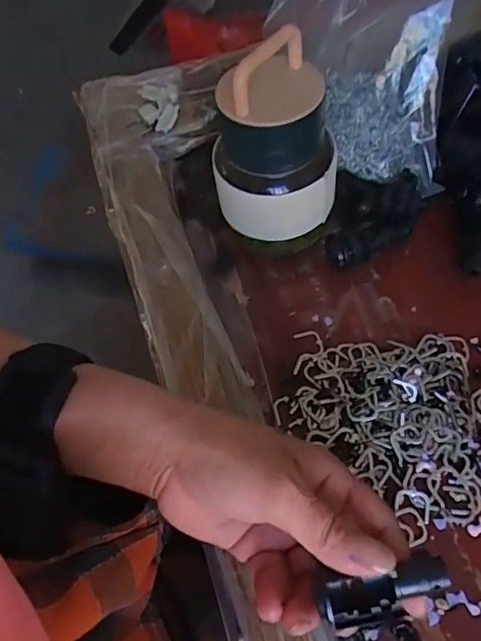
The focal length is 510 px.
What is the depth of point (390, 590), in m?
0.20
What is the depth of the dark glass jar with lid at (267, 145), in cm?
31.0
